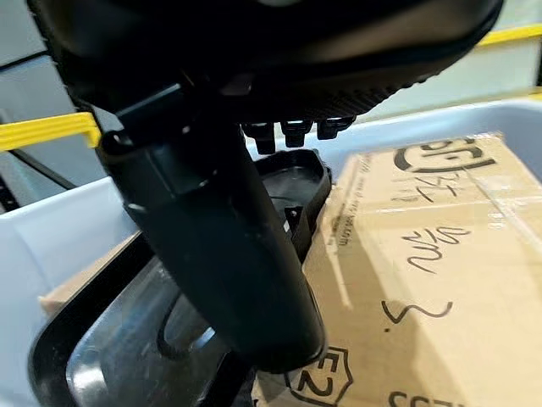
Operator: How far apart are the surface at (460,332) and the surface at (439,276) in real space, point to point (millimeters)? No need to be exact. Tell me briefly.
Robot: Around 29 mm, point to point.
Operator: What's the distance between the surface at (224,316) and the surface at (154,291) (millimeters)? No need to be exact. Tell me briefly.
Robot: Best guess: 156 mm.
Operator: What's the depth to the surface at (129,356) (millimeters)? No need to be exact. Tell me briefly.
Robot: Depth: 161 mm.
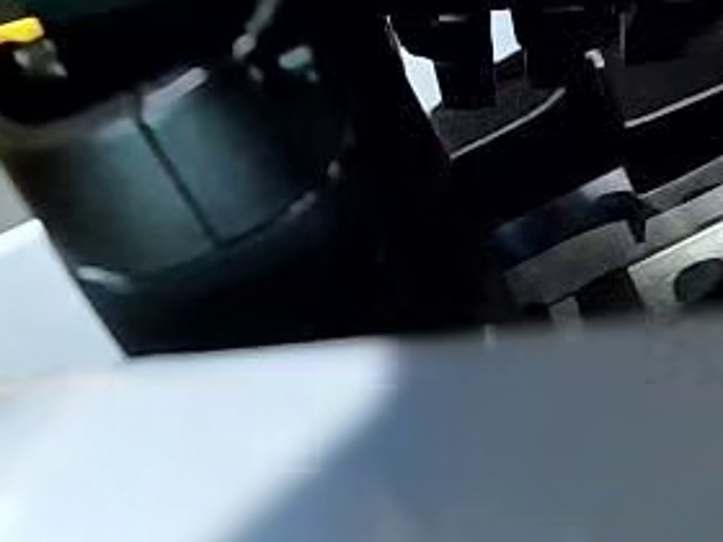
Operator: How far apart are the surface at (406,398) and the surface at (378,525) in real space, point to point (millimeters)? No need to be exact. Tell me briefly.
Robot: Around 13 mm, point to point.
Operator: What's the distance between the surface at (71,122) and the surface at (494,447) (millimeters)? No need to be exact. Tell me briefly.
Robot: Best guess: 48 mm.
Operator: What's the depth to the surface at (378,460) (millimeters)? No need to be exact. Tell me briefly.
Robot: Depth: 80 mm.
